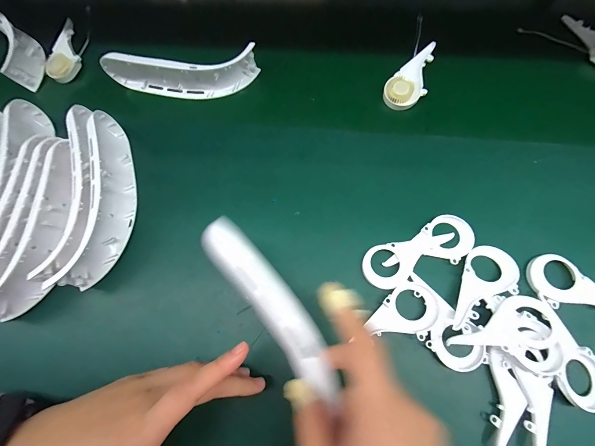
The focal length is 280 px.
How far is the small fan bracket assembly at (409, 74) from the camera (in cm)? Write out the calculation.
Edge pixels: (382, 93), (436, 45)
True size ≈ 9.3 cm
Apparent size = √((436 - 382)² + (93 - 45)²) = 72 px
Distance from the camera = focal length × true size / apparent size = 280 × 9.3 / 72 = 36.2 cm
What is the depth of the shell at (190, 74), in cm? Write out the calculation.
Edge pixels: (113, 78), (260, 68)
True size ≈ 19.4 cm
Apparent size = √((260 - 113)² + (78 - 68)²) = 147 px
Distance from the camera = focal length × true size / apparent size = 280 × 19.4 / 147 = 37.0 cm
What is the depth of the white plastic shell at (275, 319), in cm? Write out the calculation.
Edge pixels: (211, 222), (339, 397)
True size ≈ 16.1 cm
Apparent size = √((339 - 211)² + (397 - 222)²) = 217 px
Distance from the camera = focal length × true size / apparent size = 280 × 16.1 / 217 = 20.8 cm
